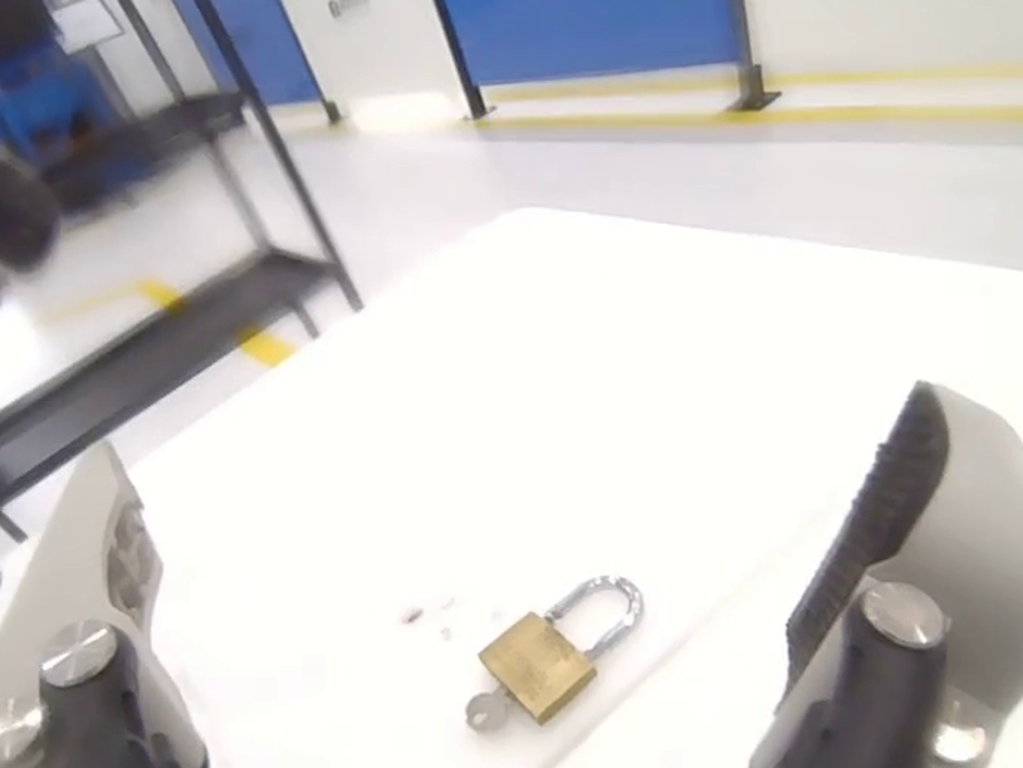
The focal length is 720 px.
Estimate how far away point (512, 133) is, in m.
3.073
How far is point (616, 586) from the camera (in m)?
0.343
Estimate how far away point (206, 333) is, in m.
1.317
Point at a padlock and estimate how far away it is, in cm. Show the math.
Position in the image: (533, 665)
Endpoints: (471, 726), (629, 580)
Size in the image = sqrt((629 - 471)^2 + (726 - 580)^2) = 215 px
Real size: about 9.7 cm
Depth = focal length * real size / size in the image = 720 * 9.7 / 215 = 32.5 cm
